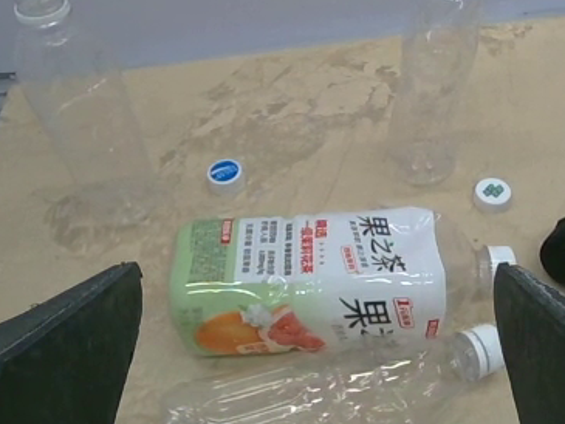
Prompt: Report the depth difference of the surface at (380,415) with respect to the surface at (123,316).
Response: 23.9 cm

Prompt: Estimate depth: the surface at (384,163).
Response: 52.8 cm

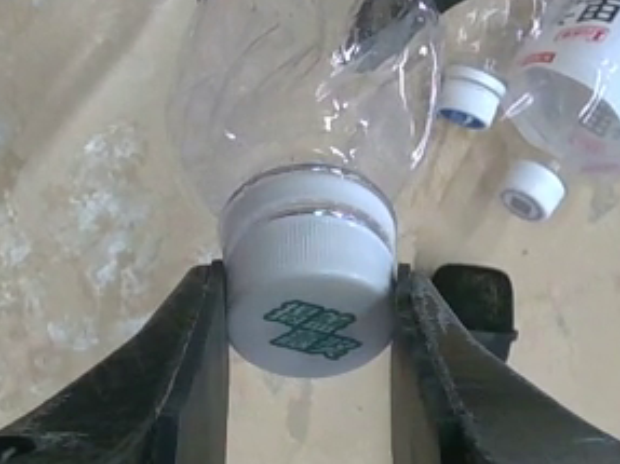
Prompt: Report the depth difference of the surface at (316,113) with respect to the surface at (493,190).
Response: -31.4 cm

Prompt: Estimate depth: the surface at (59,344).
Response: 34.3 cm

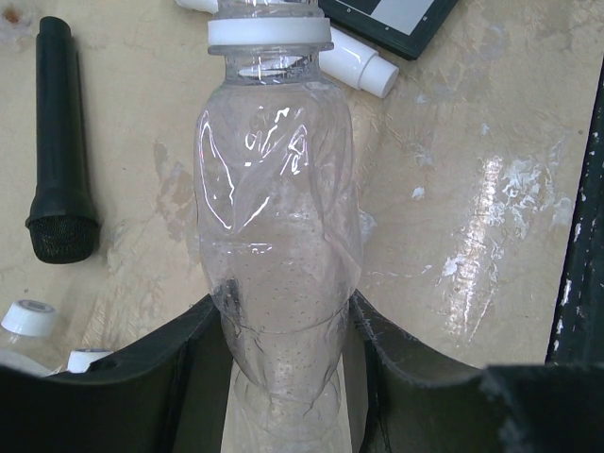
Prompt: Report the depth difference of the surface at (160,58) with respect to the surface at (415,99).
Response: 4.9 cm

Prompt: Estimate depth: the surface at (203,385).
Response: 9.5 cm

